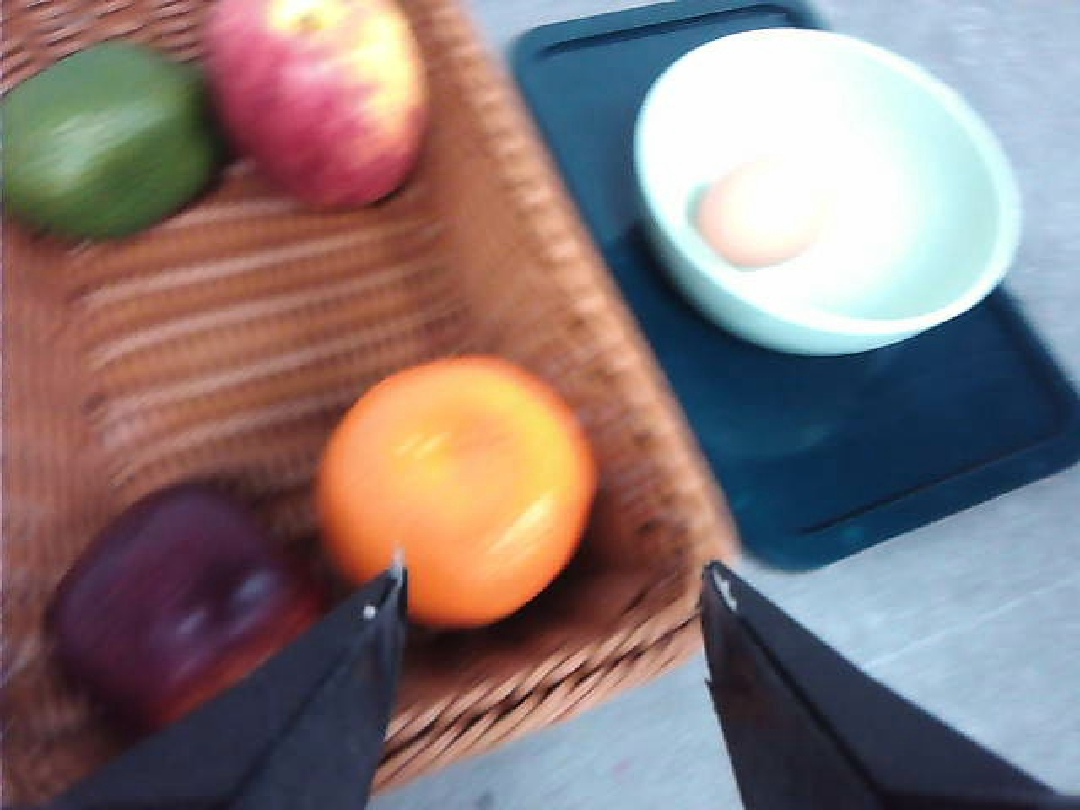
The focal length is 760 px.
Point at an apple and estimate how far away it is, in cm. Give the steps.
Location: (316, 80)
Endpoints: (216, 103), (426, 103)
Apparent size = 426 - 216 = 210 px
Real size ≈ 6.9 cm
Depth = focal length × real size / apparent size = 760 × 6.9 / 210 = 25.0 cm
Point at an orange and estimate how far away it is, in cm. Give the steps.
Location: (459, 464)
Endpoints: (345, 417), (569, 556)
Apparent size = √((569 - 345)² + (556 - 417)²) = 264 px
Real size ≈ 7.5 cm
Depth = focal length × real size / apparent size = 760 × 7.5 / 264 = 21.6 cm
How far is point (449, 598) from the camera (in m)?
0.203
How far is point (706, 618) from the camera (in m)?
0.120
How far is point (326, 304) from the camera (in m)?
0.288
